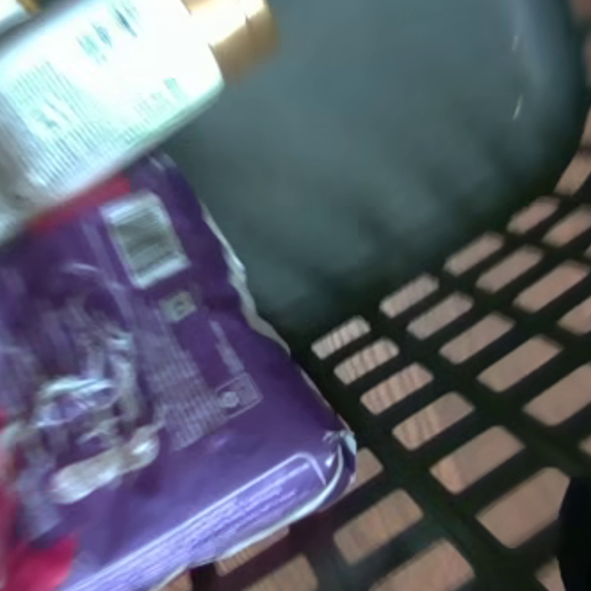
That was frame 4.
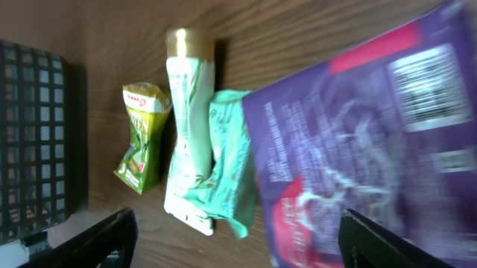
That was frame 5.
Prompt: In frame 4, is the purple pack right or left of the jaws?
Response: left

